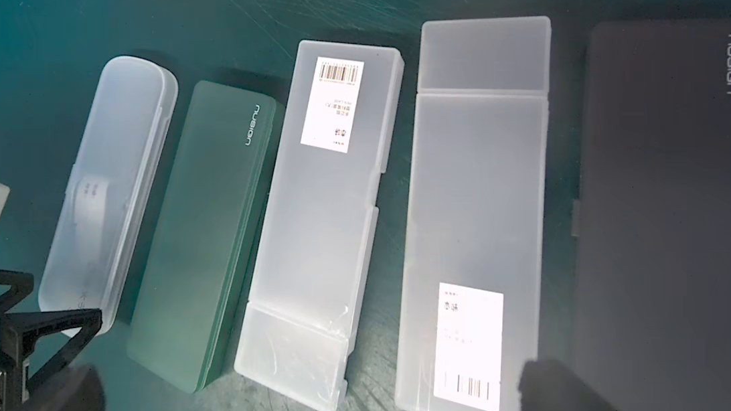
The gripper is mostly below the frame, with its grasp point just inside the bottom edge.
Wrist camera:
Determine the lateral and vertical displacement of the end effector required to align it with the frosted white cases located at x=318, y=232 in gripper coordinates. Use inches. Right by 0.4 in / down by 3.5 in.
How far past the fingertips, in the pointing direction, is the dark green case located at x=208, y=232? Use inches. 7.8 in.
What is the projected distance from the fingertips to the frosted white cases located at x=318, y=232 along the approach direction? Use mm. 174 mm.
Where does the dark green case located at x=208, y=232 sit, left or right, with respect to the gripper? Left.
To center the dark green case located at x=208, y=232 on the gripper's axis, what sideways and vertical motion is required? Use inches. Left by 2.6 in / down by 4.2 in.
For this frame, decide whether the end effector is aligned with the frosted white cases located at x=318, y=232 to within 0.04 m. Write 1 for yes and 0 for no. 0
